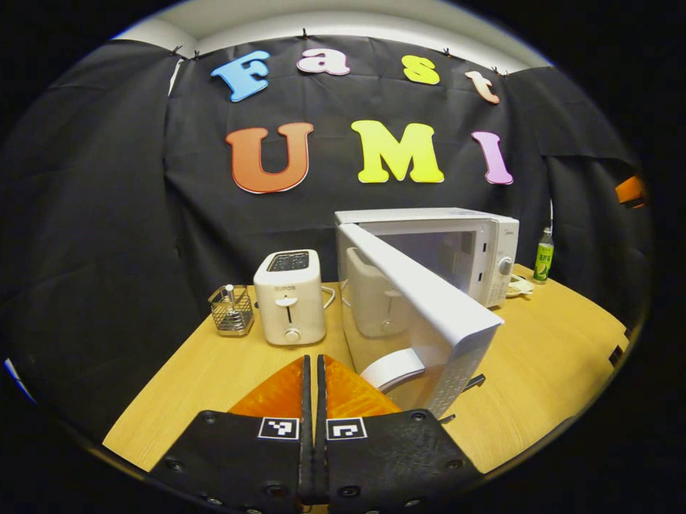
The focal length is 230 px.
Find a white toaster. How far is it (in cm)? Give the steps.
Pixel: (286, 279)
Opposite edges: (257, 301), (322, 294)
Apparent size = √((322 - 257)² + (301 - 294)²) = 65 px
Actual size ≈ 11.0 cm
Depth = focal length · actual size / apparent size = 230 · 11.0 / 65 = 38.9 cm
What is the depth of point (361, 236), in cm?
26.7
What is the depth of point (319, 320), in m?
0.390
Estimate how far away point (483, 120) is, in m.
0.628
